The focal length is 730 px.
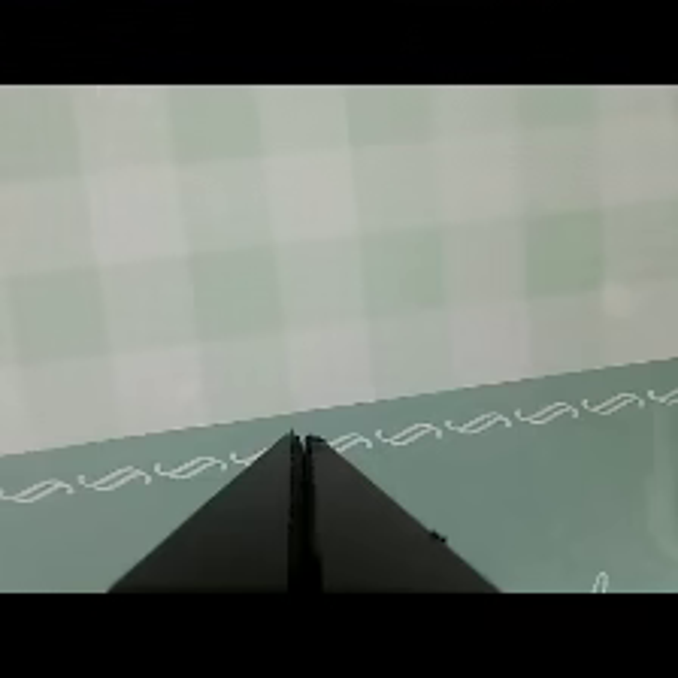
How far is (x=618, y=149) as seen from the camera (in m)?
0.330

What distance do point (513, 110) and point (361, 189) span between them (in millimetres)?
76

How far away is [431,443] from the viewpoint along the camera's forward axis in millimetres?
343

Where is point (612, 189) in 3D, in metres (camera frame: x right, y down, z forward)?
(0.136, -0.074, 0.333)

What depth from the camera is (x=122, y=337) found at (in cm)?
31.7

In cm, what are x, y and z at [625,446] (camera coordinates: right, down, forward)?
(15.1, 4.7, 35.5)

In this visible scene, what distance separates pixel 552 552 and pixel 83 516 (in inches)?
8.86

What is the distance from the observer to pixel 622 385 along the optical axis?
35.0 cm

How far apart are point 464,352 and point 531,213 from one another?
0.070 meters

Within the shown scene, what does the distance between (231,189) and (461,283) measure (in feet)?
0.365

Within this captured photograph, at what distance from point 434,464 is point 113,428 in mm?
149

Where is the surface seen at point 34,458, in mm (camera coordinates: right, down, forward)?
(-123, 47, 319)

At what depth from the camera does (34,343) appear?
311 millimetres

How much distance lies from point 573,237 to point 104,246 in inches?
8.27

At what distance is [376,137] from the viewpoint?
0.317 meters

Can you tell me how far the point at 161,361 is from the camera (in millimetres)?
321

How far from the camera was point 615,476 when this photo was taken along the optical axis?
357 mm

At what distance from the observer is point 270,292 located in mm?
322
